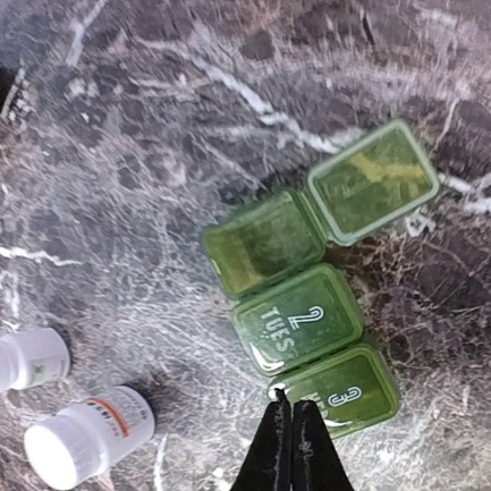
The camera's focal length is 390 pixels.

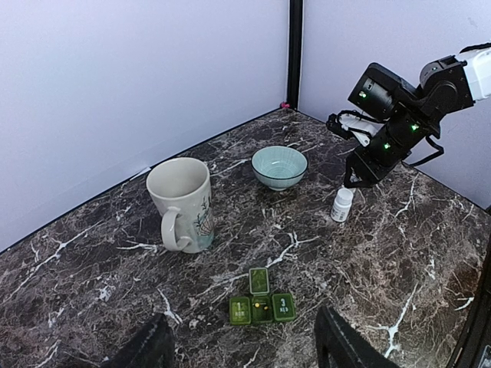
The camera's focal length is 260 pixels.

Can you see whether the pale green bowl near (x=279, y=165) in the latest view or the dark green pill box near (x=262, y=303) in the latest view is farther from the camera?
pale green bowl
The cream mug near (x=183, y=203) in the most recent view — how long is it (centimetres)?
15.4
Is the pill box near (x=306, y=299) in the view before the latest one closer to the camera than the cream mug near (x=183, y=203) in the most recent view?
yes
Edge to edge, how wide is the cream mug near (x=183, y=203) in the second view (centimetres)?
7.8
